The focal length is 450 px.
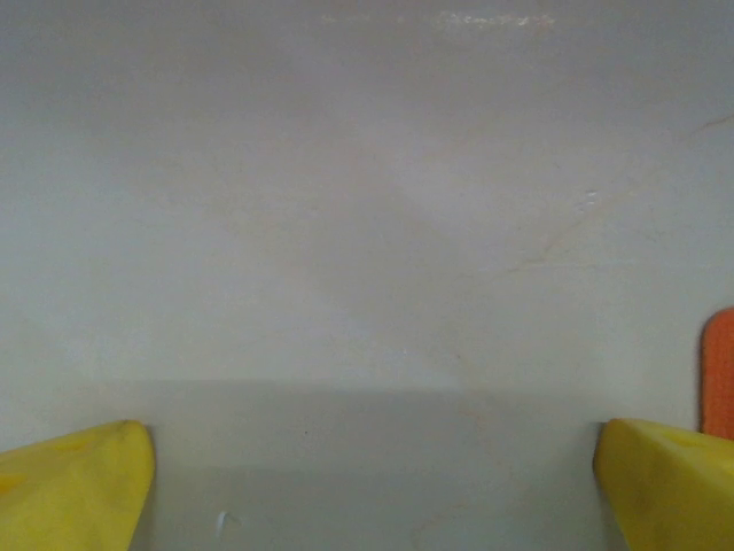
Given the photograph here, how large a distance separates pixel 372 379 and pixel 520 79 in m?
0.067

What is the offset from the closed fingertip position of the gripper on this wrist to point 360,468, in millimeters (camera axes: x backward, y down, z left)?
(-1, 6, 3)

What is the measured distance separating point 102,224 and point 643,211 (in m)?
0.110

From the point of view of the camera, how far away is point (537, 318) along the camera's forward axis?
91 millimetres

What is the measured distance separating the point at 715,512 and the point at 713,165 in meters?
0.064

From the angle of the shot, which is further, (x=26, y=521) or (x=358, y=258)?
(x=358, y=258)

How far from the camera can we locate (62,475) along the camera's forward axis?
6.9 cm

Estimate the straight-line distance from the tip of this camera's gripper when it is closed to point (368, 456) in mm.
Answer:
3

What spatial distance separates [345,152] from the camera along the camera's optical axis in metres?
0.090

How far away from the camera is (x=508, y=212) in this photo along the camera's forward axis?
9.0cm

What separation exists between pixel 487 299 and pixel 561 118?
0.127 ft

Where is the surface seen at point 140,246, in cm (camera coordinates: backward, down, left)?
(-9.3, -0.6, 4.7)

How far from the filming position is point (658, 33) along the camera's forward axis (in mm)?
87

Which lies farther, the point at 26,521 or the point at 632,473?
the point at 632,473

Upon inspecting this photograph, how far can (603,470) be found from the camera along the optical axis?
0.303ft

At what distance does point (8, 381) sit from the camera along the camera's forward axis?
0.095m

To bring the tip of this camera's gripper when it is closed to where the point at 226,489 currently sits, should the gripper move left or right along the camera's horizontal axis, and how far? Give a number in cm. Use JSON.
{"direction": "left", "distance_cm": 3.2}

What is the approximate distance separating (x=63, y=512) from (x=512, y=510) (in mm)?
82

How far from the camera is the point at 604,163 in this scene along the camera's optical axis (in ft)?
0.293

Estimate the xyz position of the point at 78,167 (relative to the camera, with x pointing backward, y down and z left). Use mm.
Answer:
(-92, -22, 60)

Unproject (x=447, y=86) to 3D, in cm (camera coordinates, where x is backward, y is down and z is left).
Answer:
(-8.9, -3.7, -1.6)

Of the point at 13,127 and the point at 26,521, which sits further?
the point at 13,127

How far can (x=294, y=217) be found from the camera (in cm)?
9.1

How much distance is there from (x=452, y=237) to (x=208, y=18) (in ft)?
0.216

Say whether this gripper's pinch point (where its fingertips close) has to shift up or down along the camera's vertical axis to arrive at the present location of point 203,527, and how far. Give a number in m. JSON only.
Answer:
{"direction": "down", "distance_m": 0.019}
